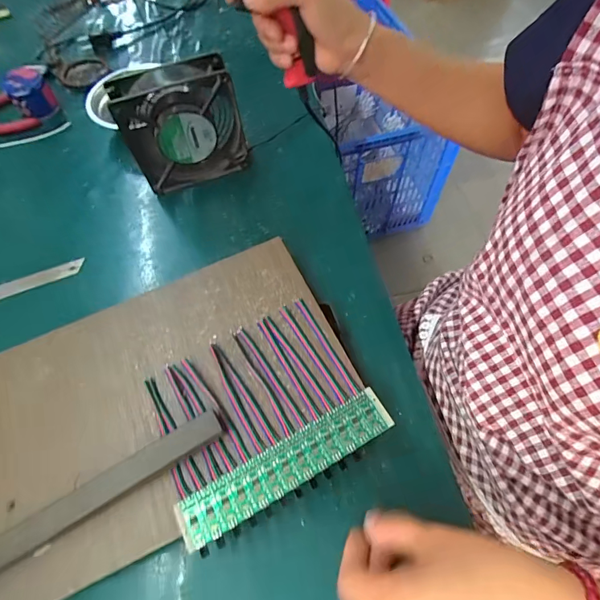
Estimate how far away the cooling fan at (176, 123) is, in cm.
42.8
